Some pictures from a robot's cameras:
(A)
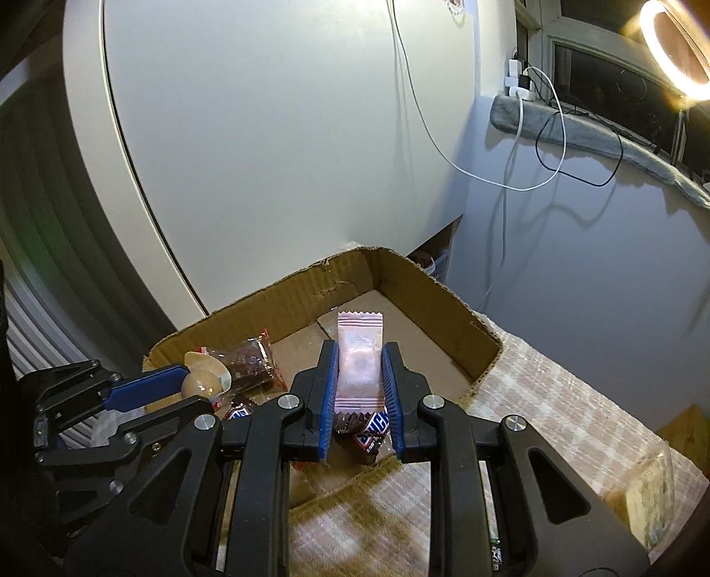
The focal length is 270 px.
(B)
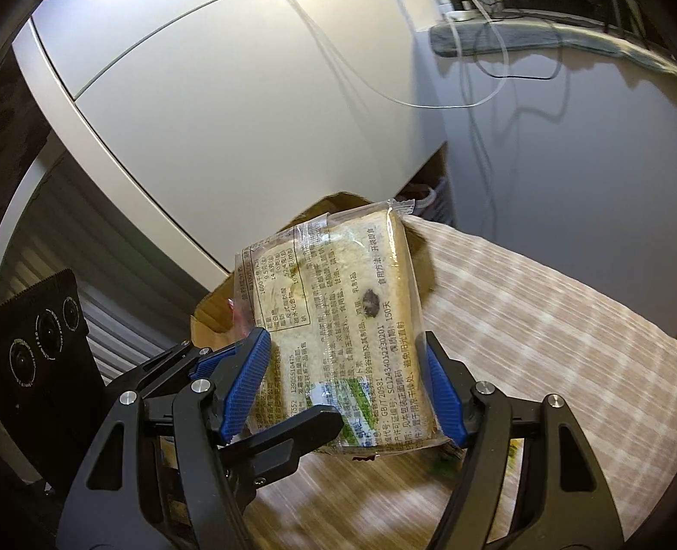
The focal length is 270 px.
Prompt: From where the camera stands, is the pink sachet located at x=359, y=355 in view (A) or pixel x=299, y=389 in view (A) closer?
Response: Pixel x=299, y=389 in view (A)

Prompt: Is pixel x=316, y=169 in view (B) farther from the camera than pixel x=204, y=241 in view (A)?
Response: Yep

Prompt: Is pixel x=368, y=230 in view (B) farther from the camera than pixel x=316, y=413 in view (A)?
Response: Yep

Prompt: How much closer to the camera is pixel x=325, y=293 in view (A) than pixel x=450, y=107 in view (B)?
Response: 25.0 centimeters

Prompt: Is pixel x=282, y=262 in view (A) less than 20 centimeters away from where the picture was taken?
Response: Nope

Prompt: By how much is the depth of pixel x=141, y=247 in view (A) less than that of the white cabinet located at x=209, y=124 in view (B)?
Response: 8.5 centimeters

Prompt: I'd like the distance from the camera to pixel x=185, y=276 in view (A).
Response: 25.3 centimeters

